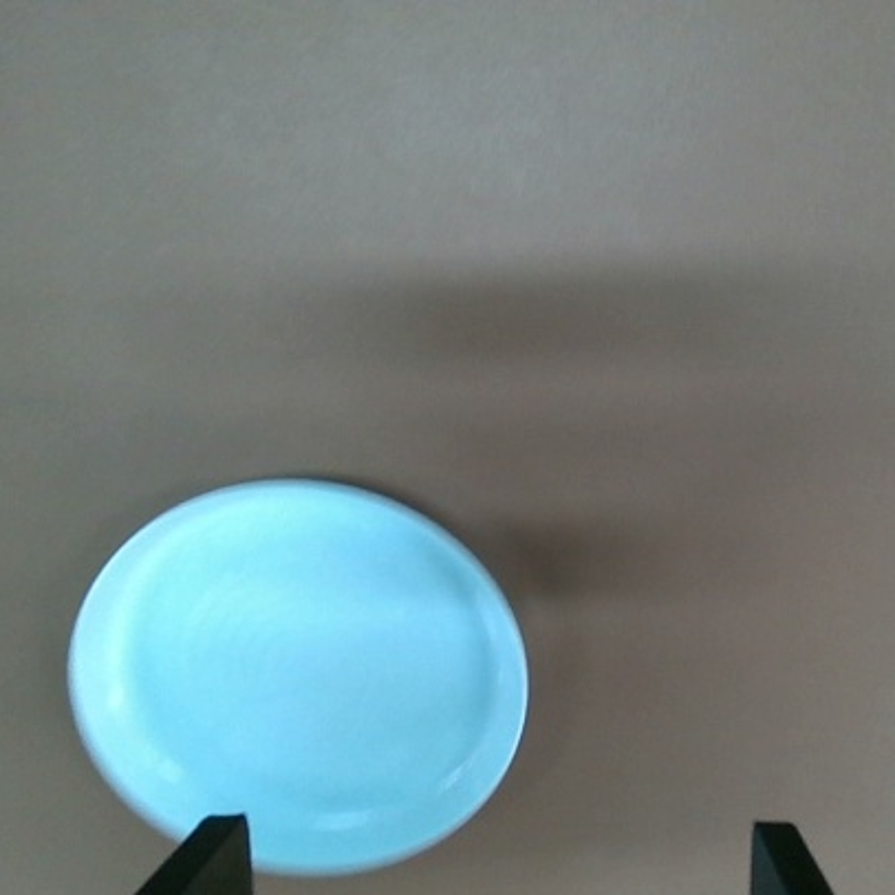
Prompt: What's the spacing between the jaw tips and the plate at column 298, row 660? In millimeters, please. No need to be exact. Answer in JSON.
Response: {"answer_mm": 226}

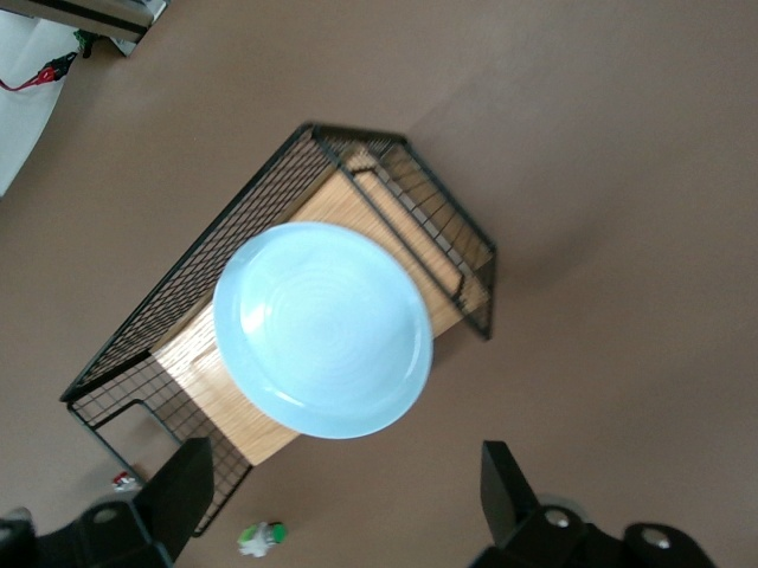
Prompt: What's the spacing between the jaw tips and the plate at column 325, row 340? In millimeters, please. No need to be exact. Answer in JSON.
Response: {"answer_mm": 176}

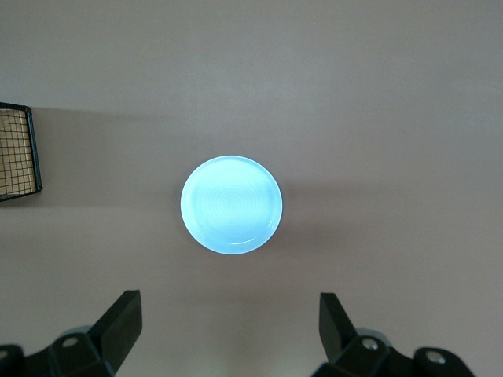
Prompt: What's the spacing between the jaw tips and the plate at column 231, row 203? In millimeters, please. No need to be exact. Answer in JSON.
Response: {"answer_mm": 408}

